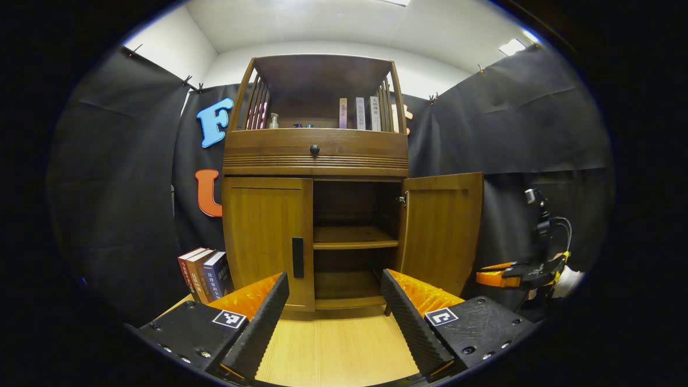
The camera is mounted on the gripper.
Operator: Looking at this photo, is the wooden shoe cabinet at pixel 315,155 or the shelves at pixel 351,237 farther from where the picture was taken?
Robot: the shelves
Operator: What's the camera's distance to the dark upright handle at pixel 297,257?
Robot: ~464 millimetres
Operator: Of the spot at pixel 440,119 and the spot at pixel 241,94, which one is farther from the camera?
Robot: the spot at pixel 440,119
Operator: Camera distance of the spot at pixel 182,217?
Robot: ~732 millimetres
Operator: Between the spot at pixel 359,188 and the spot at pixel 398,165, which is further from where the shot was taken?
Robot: the spot at pixel 359,188
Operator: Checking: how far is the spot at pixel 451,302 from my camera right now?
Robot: ~83 millimetres
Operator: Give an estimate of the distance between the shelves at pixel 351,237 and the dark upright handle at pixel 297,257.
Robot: ~193 millimetres
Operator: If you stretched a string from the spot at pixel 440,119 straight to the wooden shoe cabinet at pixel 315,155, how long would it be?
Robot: ~1097 millimetres
